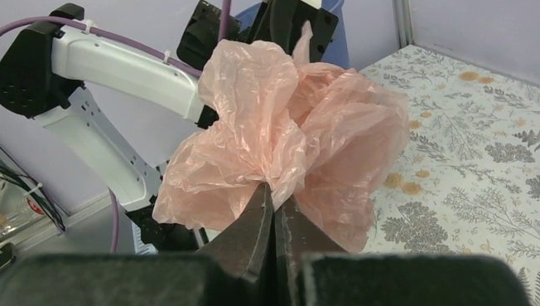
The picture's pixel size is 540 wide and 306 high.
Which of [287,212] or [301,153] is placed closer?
[287,212]

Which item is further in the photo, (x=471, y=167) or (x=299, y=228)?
(x=471, y=167)

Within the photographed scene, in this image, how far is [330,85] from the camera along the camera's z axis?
0.164 m

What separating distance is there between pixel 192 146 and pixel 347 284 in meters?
0.143

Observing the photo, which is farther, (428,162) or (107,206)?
(107,206)

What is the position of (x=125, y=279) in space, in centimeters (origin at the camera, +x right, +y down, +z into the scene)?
(-1.3, 1.1, 3.2)

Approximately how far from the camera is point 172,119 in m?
0.873

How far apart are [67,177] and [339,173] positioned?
33.54 inches

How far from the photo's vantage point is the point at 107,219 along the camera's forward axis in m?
0.820

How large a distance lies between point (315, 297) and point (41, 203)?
0.956 meters

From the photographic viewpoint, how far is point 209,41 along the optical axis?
1.247 feet

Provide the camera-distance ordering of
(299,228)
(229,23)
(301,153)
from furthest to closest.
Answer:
1. (229,23)
2. (301,153)
3. (299,228)

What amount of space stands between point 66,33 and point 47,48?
28 mm

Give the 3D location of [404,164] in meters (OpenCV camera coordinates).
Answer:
(0.246, 0.021, 0.650)

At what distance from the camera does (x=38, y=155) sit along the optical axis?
2.600 ft

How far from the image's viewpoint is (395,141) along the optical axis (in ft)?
0.535

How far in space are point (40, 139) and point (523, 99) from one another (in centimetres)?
99.5

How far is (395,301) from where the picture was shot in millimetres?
30

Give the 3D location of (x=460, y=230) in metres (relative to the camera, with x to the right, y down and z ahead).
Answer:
(0.278, 0.114, 0.517)

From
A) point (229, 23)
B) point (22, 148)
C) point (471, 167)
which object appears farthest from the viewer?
point (22, 148)

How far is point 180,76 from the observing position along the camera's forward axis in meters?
0.418

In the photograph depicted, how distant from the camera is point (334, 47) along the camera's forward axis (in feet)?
2.123

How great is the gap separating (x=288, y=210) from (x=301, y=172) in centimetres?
2.1
